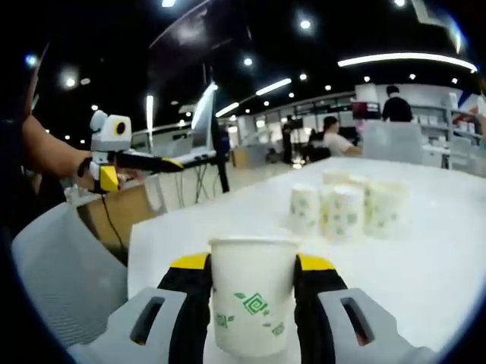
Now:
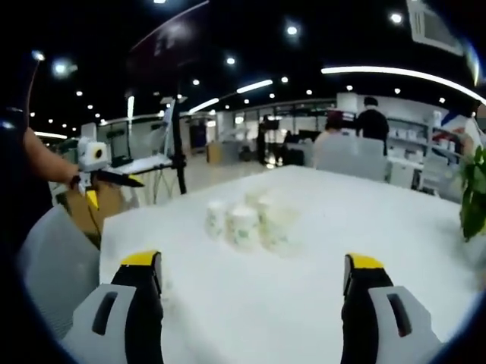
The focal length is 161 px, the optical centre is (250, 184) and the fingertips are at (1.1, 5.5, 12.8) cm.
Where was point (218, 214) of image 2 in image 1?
[310, 198]
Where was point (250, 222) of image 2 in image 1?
[359, 201]
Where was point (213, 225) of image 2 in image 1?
[302, 214]
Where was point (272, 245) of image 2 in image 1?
[378, 228]
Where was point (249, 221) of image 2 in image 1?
[358, 200]
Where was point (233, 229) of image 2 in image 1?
[337, 214]
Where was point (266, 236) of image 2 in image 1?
[370, 219]
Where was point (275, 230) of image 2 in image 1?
[386, 208]
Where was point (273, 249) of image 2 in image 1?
[379, 233]
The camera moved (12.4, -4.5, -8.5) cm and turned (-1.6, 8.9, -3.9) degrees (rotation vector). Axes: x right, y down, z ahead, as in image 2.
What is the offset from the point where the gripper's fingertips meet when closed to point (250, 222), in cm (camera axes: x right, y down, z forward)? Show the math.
In image 1: (359, 201)
Lens distortion: too large to triangulate
Depth by eye ≈ 29.8 cm
Right of the camera ≈ 0.0 cm
Down from the camera ≈ 7.3 cm
Offset = (right, down, depth) - fingertips = (0.0, 7.3, 29.8) - (1.1, 5.5, 12.8) = (-1.1, 1.8, 17.0) cm
Would closing now pinch that exact spot? no
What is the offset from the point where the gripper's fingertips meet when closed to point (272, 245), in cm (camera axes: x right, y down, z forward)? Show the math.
In image 1: (378, 228)
Lens distortion: too large to triangulate
Depth by eye ≈ 30.8 cm
Right of the camera ≈ 4.4 cm
Down from the camera ≈ 12.4 cm
Offset = (right, down, depth) - fingertips = (4.4, 12.4, 30.8) - (1.1, 5.5, 12.8) = (3.3, 6.9, 18.0) cm
Would closing now pinch that exact spot? no
